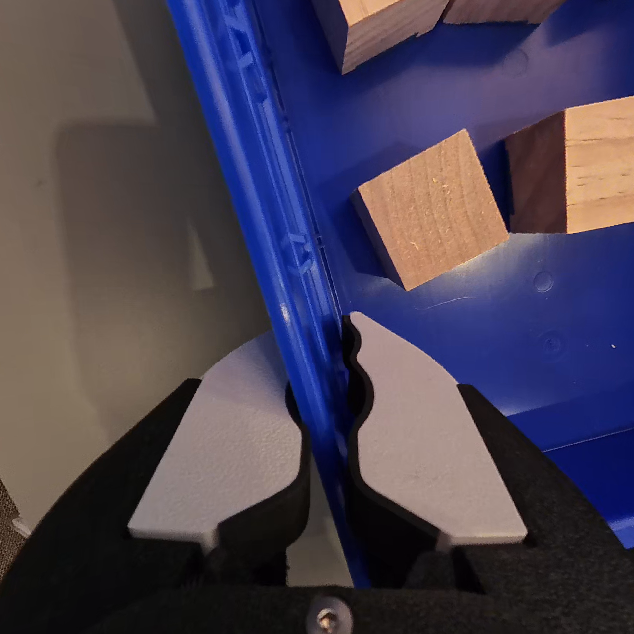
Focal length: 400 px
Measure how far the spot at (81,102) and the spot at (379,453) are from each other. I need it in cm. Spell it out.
Eighteen centimetres

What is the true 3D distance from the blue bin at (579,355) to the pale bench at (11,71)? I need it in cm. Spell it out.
Twenty-seven centimetres

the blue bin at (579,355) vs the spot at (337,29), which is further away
The blue bin at (579,355)

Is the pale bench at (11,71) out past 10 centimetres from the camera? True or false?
True

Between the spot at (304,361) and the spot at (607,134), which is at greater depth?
The spot at (607,134)

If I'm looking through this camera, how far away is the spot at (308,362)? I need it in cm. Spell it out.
Nine centimetres

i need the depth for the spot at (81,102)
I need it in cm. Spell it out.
Seventeen centimetres

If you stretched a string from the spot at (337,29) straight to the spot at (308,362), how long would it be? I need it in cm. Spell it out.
Eleven centimetres

